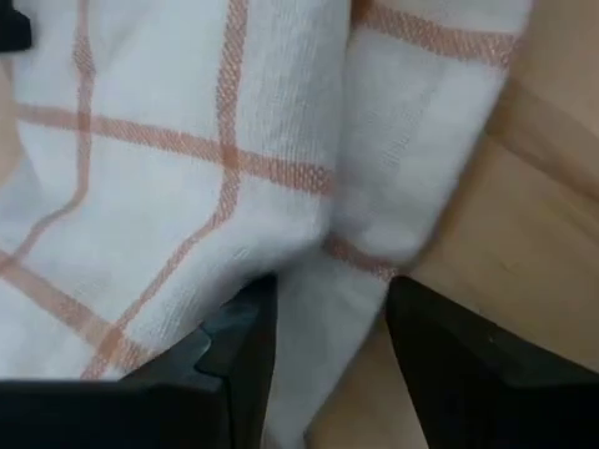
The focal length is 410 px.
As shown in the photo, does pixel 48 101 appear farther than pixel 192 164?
Yes

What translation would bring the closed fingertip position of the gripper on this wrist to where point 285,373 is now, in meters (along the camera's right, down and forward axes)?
(-0.015, 0.022, 0.002)

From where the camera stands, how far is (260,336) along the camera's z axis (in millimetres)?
69

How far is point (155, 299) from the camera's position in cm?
10.7

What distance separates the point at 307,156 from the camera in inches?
3.76

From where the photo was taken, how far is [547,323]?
0.085 meters

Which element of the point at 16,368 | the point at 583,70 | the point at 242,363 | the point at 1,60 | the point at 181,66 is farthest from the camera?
the point at 1,60

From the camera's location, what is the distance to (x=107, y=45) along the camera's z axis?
0.137 m

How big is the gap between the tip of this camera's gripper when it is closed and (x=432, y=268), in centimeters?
2.6

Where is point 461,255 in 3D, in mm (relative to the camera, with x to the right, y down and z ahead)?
(38, 7, 93)

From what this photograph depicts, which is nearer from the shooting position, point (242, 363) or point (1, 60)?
point (242, 363)

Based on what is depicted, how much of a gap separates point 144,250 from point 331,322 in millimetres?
61

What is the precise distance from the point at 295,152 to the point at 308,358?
0.055 metres

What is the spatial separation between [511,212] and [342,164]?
0.040 meters

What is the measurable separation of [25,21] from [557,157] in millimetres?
187

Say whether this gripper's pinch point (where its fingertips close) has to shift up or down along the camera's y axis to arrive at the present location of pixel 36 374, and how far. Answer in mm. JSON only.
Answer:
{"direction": "down", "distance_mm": 33}

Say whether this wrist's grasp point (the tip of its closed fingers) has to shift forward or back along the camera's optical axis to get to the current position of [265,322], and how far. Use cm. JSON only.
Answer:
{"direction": "back", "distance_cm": 3.0}

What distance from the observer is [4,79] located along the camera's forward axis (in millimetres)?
198

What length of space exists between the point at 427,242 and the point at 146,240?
0.270ft

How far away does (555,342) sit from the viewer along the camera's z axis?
0.084 metres

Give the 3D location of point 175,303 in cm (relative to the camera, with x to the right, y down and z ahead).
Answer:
(-3.2, 2.0, 10.3)

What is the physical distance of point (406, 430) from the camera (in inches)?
3.91

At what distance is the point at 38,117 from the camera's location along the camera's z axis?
15.9 cm

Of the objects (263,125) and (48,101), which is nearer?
(263,125)

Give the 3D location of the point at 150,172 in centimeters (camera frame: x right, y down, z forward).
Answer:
(-4.7, -1.6, 12.6)

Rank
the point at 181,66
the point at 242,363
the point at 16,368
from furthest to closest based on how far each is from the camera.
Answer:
the point at 16,368 > the point at 181,66 > the point at 242,363

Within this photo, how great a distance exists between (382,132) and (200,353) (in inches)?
2.63
